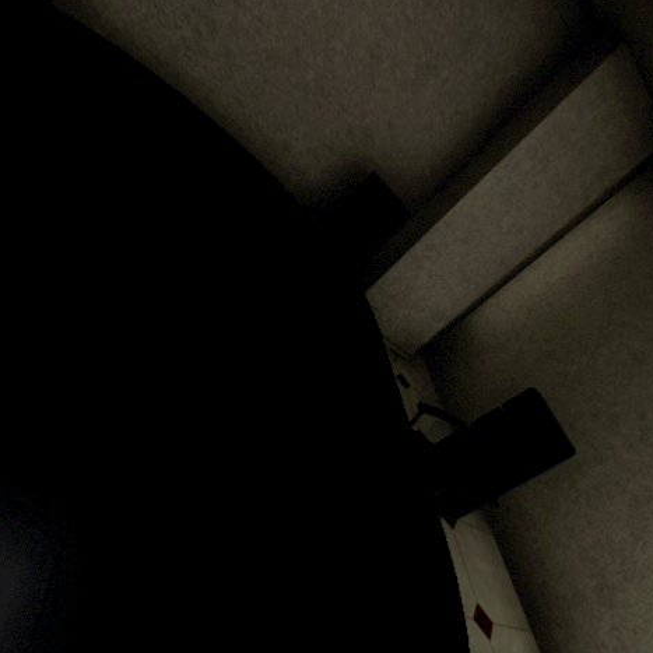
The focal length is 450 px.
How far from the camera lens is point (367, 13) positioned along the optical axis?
3.45 meters

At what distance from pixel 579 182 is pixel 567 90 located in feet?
2.49

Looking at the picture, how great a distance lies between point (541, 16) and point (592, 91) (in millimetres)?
674

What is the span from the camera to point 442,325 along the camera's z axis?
4.69 m

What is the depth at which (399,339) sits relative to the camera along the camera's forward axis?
4748 mm

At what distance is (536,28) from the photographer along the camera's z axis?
3580 mm

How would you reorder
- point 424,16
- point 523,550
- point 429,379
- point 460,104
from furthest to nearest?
point 429,379, point 460,104, point 424,16, point 523,550

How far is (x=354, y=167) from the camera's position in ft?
13.3

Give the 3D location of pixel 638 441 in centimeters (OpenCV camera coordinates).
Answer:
(231, 85, 306)

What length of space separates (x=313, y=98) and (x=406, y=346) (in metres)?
2.46

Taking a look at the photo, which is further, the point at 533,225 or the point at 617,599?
the point at 533,225

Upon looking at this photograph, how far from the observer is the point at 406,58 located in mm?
3624

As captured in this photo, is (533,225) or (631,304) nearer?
(631,304)

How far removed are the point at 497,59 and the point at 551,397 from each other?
2786 millimetres

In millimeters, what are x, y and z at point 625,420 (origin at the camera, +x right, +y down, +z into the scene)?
(2303, 728, 3207)

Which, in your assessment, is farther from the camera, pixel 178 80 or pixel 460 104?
pixel 460 104

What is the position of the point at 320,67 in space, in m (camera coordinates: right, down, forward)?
(-0.01, -1.91, 3.62)

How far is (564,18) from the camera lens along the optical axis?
3559mm

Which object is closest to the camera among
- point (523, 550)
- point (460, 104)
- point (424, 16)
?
point (523, 550)

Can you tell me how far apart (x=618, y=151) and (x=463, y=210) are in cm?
135

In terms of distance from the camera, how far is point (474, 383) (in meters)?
4.53

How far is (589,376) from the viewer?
142 inches

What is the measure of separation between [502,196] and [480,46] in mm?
1112
